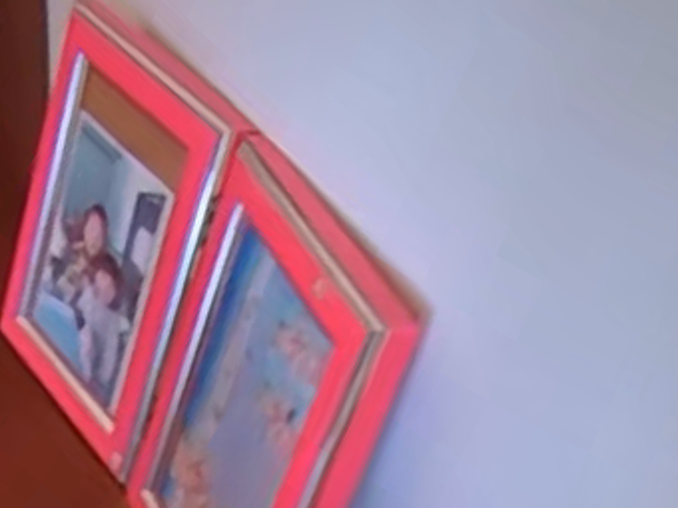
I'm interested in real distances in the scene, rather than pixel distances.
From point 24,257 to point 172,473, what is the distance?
0.169 metres

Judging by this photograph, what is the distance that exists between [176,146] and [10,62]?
258 millimetres

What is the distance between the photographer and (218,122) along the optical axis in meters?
0.506

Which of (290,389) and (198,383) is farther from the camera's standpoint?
(198,383)

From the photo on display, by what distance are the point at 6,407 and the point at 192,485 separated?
6.48 inches

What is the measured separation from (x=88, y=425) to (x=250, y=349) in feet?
0.534

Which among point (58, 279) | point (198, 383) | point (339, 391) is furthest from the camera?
point (58, 279)

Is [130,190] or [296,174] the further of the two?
[130,190]

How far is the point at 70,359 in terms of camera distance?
0.612 meters

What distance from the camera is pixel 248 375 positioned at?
0.478m

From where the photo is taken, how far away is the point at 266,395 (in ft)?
1.495

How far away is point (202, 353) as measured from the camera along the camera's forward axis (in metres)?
0.517

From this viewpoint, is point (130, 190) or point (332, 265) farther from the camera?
point (130, 190)

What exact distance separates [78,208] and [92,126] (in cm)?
4.4

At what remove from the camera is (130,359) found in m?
0.576

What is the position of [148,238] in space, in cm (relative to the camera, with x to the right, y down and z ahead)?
(-8.9, -0.7, 55.7)

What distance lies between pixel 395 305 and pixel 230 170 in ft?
0.416

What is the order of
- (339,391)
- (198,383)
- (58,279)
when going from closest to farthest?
1. (339,391)
2. (198,383)
3. (58,279)

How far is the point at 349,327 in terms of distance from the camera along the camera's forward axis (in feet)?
1.317

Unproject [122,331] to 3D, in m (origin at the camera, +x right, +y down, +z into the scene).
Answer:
(-0.105, 0.038, 0.580)

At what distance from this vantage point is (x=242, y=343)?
48.4 centimetres

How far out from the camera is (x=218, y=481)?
19.40 inches

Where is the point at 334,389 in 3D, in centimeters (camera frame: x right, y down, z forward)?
(-0.2, 4.7, 41.2)
